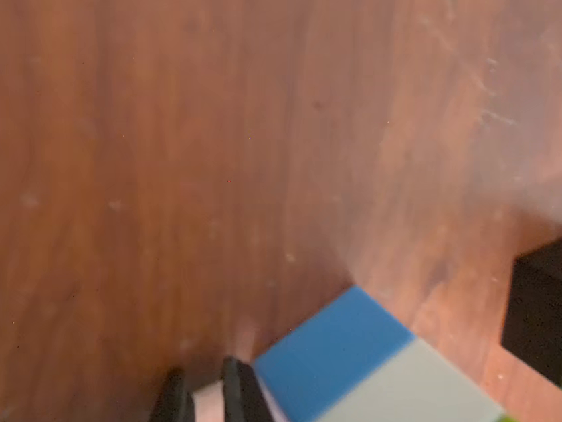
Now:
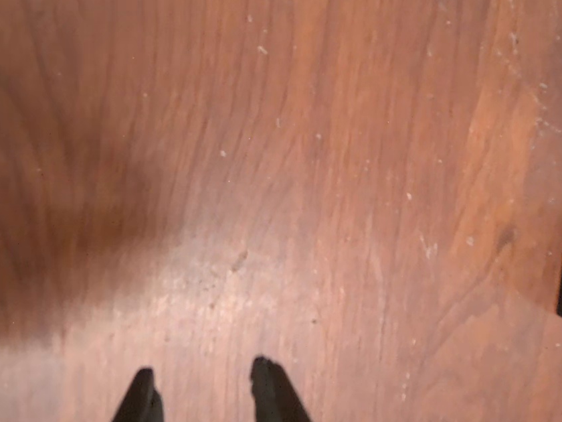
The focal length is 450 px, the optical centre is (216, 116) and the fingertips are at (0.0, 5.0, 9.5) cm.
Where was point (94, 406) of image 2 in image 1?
out of view
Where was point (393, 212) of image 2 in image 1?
[265, 284]
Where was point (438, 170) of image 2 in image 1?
[334, 211]
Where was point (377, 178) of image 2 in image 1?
[235, 243]
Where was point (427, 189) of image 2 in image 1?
[319, 242]
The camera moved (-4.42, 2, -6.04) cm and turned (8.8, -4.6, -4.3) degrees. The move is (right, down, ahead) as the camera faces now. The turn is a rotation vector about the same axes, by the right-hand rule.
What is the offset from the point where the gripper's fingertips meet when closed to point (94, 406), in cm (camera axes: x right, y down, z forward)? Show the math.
Same point in image 1: out of view, so can't triangulate
Depth by eye ≈ 12.8 cm
Right of the camera ≈ -3.5 cm
Down from the camera ≈ 7.7 cm
Offset = (right, down, depth) - fingertips = (-3.5, 7.7, 12.8) - (0.0, 5.0, 9.5) = (-3.5, 2.7, 3.3) cm
Would the fingertips close on that exact spot? no
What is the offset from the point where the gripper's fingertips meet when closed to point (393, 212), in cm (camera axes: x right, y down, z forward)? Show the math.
Same point in image 1: (265, 284)
Lens distortion: small
With the camera's turn undone = (265, 284) rotated by (-8.8, 4.6, 4.3) degrees = (290, 376)
Parallax in y = 376 - 212 = 164 px
Pixels from centre = 376 - 116 = 260 px
Depth = (focal length * move down - pixels from centre * move ahead) / parallax = (450 * 2 - 260 * (-6.04)) / 164 = (900 - (-1570.4)) / 164 = 2470.4 / 164 = 15.1 cm
Right of the camera ≈ 5.9 cm
Down from the camera ≈ 3.0 cm
Offset = (right, down, depth) - fingertips = (5.9, 3.0, 15.1) - (0.0, 5.0, 9.5) = (5.9, -2.0, 5.6) cm
Would the fingertips close on that exact spot? no
